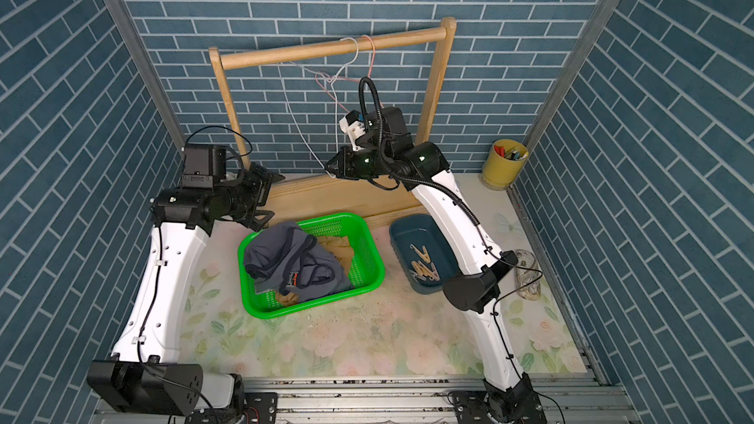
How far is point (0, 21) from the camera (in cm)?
54.1
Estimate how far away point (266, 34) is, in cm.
87.6
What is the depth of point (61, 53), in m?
0.66
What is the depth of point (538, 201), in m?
1.12
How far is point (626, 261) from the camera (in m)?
0.77
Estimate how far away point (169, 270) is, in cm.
43.5
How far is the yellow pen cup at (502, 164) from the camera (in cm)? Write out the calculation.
Edges: (486, 156), (519, 172)
Real size ≈ 12.1 cm
Apparent size = √((519 − 486)² + (172 − 156)²) = 37 px
Focal length ≈ 330 px
Distance from the camera = focal length × real size ÷ apparent size = 330 × 12.1 ÷ 37 = 107.9 cm
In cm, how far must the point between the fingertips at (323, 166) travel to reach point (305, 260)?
25.8
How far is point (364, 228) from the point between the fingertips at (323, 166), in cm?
28.4
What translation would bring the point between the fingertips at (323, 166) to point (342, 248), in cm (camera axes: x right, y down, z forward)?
4.5, 21.9, 21.7
